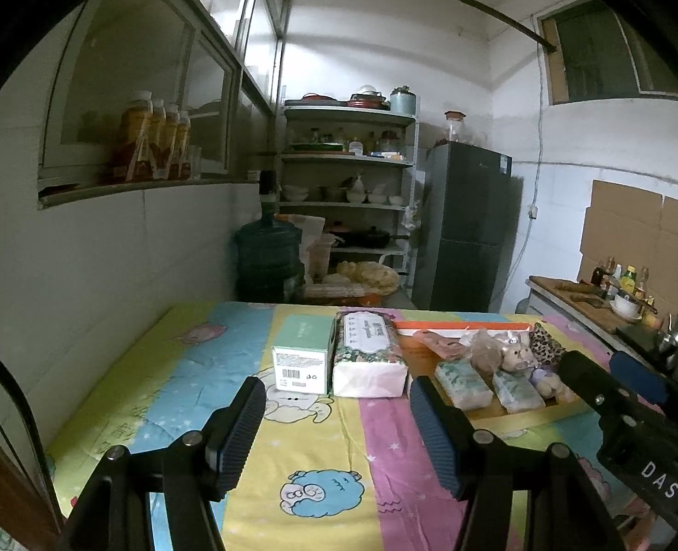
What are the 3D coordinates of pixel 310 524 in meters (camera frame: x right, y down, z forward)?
(-0.023, 0.199, 0.161)

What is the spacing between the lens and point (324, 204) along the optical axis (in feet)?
6.729

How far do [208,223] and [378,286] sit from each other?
89.7 centimetres

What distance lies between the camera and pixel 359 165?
7.202ft

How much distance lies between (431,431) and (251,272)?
3.567ft

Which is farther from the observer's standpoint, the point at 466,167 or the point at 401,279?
the point at 401,279

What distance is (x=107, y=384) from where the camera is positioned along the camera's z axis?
0.920ft

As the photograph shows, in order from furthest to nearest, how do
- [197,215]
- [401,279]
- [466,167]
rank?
1. [401,279]
2. [466,167]
3. [197,215]

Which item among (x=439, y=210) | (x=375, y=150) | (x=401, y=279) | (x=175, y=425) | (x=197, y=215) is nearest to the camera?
(x=175, y=425)

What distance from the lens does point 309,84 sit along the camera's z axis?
6.714 feet

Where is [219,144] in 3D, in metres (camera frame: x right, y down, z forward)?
(-0.525, -0.593, 1.079)

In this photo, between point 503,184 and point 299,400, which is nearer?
point 299,400

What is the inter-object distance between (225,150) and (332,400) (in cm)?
121.3

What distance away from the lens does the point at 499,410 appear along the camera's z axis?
28.7cm

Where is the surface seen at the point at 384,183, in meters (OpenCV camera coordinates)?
(0.377, -0.774, 2.257)

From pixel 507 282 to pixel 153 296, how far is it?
2462 mm

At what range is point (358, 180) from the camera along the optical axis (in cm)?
202.7

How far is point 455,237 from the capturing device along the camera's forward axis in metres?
1.961

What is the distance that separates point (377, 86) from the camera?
208.3cm

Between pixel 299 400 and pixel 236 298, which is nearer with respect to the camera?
pixel 299 400

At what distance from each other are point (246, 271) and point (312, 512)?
101.7cm

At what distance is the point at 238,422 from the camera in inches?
3.17

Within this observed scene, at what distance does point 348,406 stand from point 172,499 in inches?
11.19
